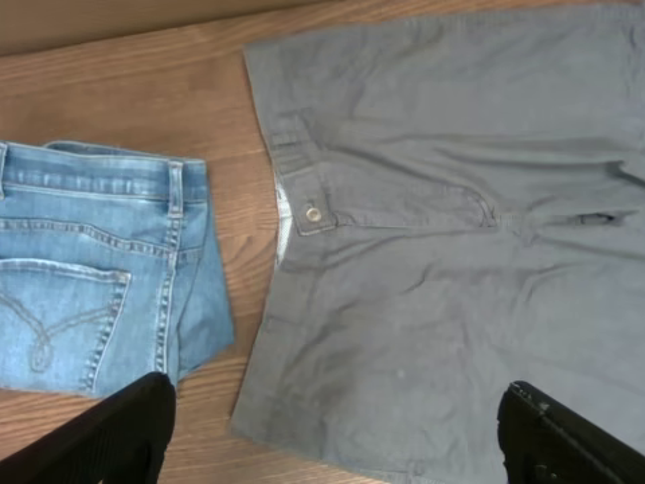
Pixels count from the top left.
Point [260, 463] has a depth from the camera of 436 mm.
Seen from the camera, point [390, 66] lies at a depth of 495 mm.
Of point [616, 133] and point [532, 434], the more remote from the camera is point [616, 133].
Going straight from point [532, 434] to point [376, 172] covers 413 mm.
